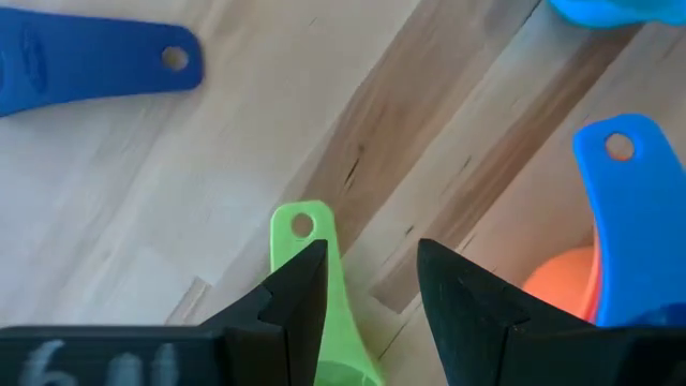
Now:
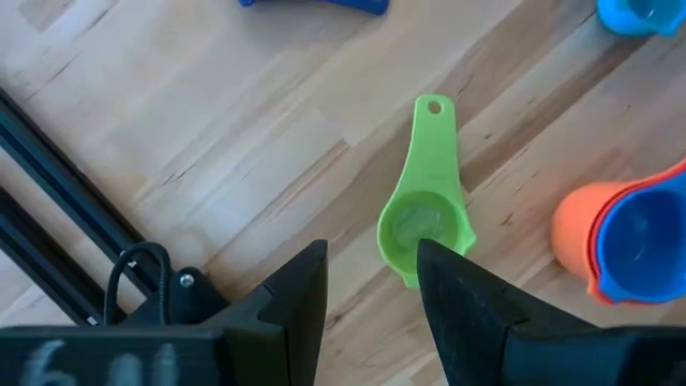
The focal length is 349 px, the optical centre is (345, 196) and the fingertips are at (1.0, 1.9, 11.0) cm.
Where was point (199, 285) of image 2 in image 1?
out of view
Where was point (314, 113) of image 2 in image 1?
[145, 254]
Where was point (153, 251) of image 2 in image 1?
out of view
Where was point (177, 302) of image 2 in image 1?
out of view
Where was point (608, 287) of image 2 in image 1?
out of view
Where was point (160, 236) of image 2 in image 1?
out of view
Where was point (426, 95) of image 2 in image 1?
[288, 205]
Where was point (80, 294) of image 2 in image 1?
out of view
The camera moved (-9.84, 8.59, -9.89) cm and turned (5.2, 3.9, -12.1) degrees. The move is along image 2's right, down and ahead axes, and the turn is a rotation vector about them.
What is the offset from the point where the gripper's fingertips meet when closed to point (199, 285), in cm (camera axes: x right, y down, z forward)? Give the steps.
Same point in image 1: out of view, so can't triangulate
Depth by eye: about 25.7 cm
Right of the camera: about -10.8 cm
Down from the camera: about 6.7 cm
Offset = (right, down, depth) - fingertips = (-10.8, 6.7, 25.7) - (1.0, 1.9, 11.0) = (-11.8, 4.8, 14.7) cm
Is that point where the fingertips would close? no
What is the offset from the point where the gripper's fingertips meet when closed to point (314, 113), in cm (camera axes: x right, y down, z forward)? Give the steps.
Same point in image 1: (145, 254)
Lens distortion: small
With the camera's turn undone = (145, 254) rotated by (-5.2, -3.9, 12.1) degrees = (97, 241)
Parallax in x = 97 - 314 = -217 px
Pixels from centre = 97 - 345 = -248 px
Depth = (focal length * move right - pixels from centre * move ahead) / parallax = (349 * (-9.84) - (-248) * (-9.89)) / (-217) = (-3434.16 - 2452.72) / (-217) = -5886.88 / (-217) = 27.1 cm
Right of the camera = (x - centre x) * depth / focal length = (314 - 345) * 27.1 / 349 = -2.4 cm
Down from the camera = (y - centre y) * depth / focal length = (113 - 196) * 27.1 / 349 = -6.4 cm
Offset = (right, down, depth) - fingertips = (-2.4, -6.4, 27.1) - (1.0, 1.9, 11.0) = (-3.4, -8.3, 16.1) cm
Is that point where the fingertips would close? no
